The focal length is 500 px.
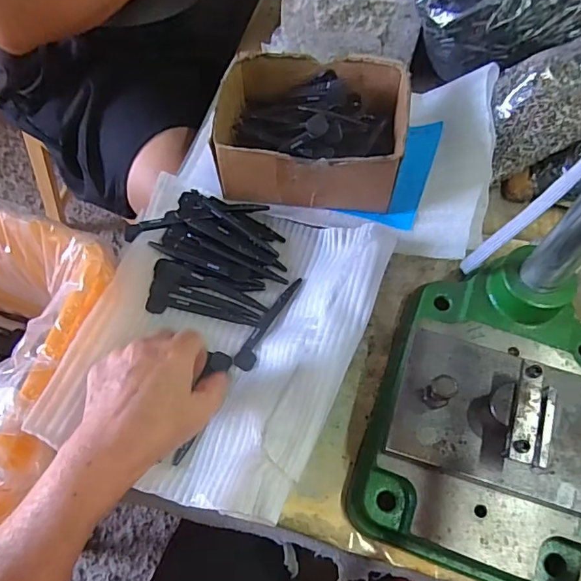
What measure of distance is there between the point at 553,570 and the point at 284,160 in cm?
36.3

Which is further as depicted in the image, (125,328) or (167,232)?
(167,232)

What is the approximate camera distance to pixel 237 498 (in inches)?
12.85

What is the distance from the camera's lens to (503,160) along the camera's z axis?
492mm

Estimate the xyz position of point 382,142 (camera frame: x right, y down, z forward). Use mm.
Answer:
(84, -133, 490)

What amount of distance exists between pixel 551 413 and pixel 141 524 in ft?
2.375

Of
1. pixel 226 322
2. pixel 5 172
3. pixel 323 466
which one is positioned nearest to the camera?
pixel 323 466

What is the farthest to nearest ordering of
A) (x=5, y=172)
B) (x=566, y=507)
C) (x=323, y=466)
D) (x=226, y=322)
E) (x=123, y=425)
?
1. (x=5, y=172)
2. (x=226, y=322)
3. (x=323, y=466)
4. (x=566, y=507)
5. (x=123, y=425)

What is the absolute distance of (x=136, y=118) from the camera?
0.656 m

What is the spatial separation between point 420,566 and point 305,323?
20.4cm

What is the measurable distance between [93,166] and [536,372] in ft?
1.950

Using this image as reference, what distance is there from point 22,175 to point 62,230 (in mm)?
871

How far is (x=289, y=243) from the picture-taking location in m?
0.473

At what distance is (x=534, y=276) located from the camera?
384 millimetres

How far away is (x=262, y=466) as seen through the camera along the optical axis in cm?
33.2

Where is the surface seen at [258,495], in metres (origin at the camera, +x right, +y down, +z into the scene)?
(-0.021, 0.138, 0.321)

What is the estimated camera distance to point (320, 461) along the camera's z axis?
0.377 metres

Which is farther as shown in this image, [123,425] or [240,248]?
[240,248]

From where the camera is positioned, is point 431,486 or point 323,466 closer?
point 431,486

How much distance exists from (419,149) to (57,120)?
18.73 inches

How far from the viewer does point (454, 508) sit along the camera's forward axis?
327mm

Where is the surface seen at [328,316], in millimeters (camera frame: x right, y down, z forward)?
(30, 23, 404)

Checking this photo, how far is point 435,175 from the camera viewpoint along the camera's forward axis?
1.595 ft
